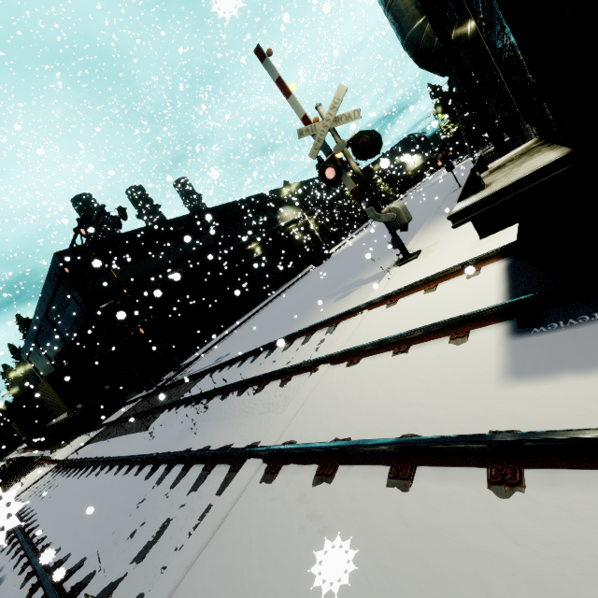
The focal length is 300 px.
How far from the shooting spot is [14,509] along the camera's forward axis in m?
0.90

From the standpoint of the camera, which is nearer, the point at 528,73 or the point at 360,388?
the point at 528,73

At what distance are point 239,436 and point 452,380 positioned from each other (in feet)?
11.5

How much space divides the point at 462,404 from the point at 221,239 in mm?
30463

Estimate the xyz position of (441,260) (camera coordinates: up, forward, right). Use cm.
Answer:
(91, 703, 335)

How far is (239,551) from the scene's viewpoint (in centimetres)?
269

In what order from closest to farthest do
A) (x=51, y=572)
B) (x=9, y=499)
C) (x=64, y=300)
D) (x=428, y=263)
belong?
(x=9, y=499) → (x=51, y=572) → (x=428, y=263) → (x=64, y=300)

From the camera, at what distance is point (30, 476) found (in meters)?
15.6

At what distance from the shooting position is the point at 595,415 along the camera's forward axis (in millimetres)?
1945

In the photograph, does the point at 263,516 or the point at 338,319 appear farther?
the point at 338,319

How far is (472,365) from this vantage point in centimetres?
308

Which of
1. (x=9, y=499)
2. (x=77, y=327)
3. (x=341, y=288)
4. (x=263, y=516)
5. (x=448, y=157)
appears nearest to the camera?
(x=9, y=499)

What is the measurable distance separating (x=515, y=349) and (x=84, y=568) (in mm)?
6144

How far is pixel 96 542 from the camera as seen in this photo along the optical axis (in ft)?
15.2

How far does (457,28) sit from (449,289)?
5.95 m

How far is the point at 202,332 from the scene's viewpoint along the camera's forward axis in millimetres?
25484

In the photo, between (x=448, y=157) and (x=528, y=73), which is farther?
(x=448, y=157)

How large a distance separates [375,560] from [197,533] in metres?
2.17

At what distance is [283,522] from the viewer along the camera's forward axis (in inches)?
105

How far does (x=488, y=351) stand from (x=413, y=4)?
26.0 ft

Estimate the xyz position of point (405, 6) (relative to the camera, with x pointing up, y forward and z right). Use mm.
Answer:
(6552, 6688, 2393)

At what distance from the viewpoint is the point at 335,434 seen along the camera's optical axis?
11.2 feet

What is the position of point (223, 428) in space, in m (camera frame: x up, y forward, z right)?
(-2.53, 5.86, -1.47)
